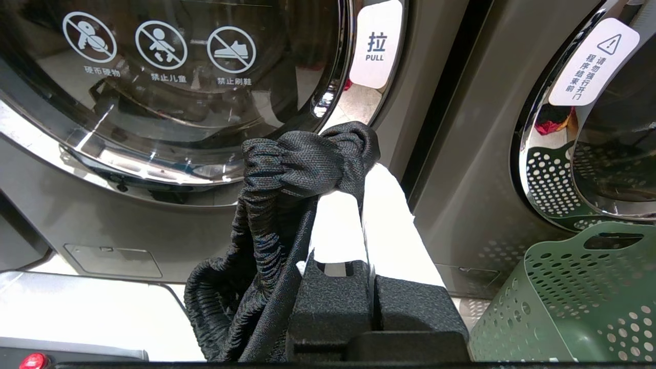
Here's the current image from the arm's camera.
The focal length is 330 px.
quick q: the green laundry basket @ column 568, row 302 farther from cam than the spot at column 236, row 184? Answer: yes
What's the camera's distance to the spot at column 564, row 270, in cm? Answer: 62.5 cm
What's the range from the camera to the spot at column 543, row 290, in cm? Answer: 67.5 cm
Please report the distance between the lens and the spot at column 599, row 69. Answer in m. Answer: 0.370 m
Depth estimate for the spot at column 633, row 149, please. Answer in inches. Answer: 18.2 in
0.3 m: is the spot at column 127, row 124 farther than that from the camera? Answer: yes
